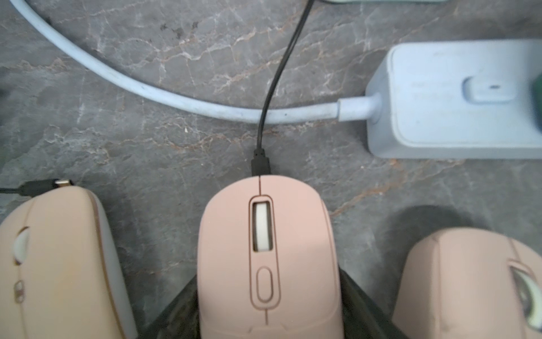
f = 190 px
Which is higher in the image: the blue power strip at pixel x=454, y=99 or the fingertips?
The blue power strip at pixel x=454, y=99.
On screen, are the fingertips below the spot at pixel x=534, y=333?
No.
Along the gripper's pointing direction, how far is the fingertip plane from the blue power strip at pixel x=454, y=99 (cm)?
2.0 cm.
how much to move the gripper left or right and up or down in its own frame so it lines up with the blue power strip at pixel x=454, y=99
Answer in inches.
3.0 in to the right / 3.0 in up.
